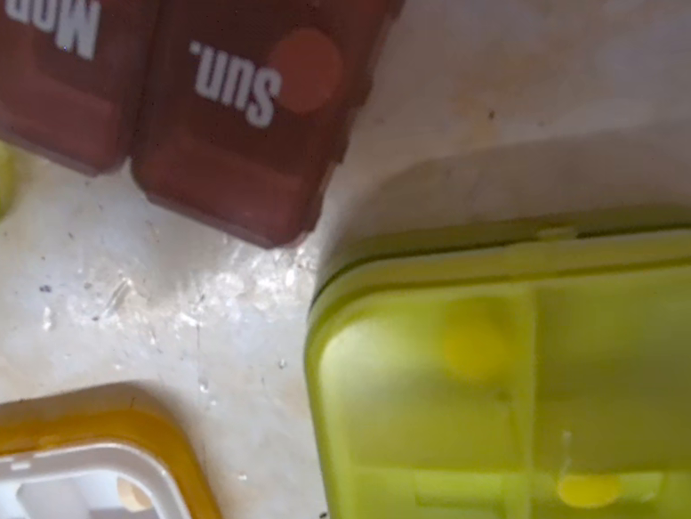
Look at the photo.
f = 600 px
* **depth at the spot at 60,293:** 12cm
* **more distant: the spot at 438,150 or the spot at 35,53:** the spot at 438,150
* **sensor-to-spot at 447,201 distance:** 11cm
